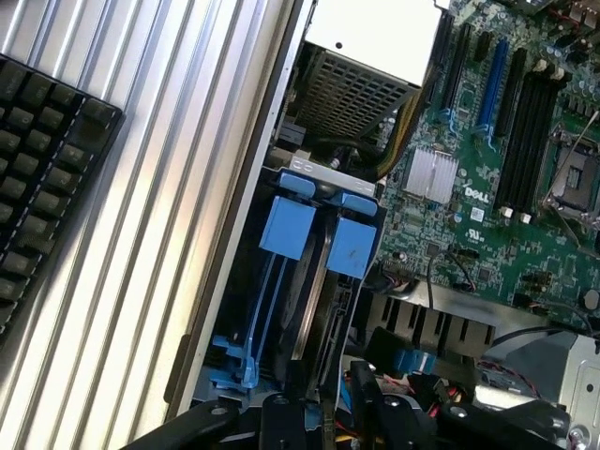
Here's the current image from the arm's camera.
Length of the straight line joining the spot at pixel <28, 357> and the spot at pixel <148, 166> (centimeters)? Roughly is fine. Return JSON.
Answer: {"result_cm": 18}
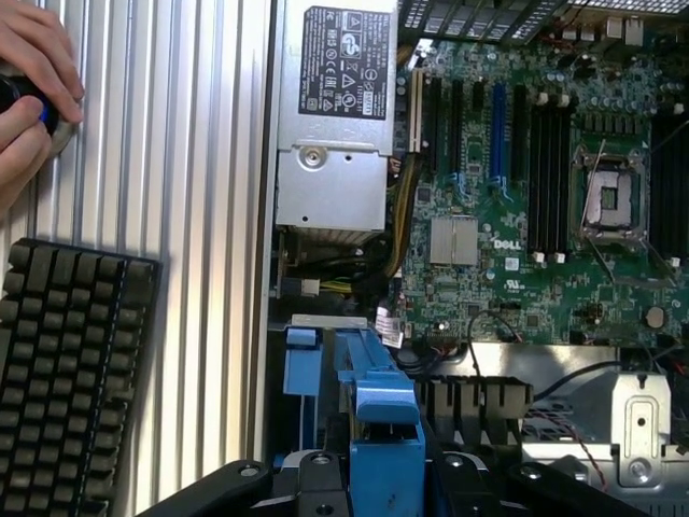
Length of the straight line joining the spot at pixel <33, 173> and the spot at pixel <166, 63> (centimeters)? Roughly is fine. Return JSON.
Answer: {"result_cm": 16}
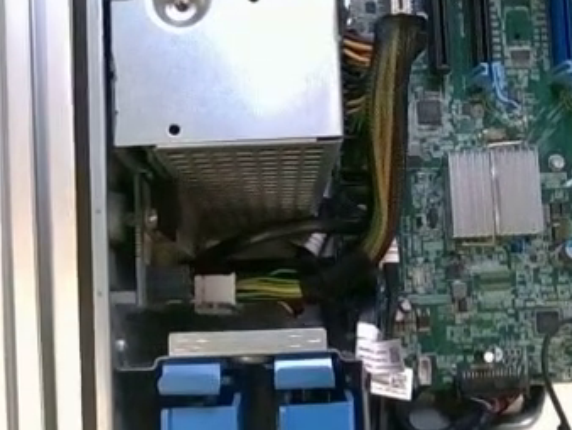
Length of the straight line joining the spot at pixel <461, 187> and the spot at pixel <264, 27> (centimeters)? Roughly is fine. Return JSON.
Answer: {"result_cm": 16}
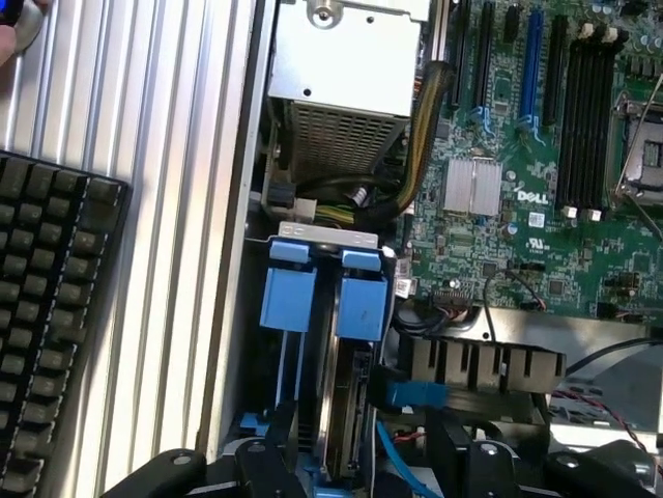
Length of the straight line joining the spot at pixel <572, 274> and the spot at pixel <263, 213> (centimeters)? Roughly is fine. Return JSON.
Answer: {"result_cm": 27}
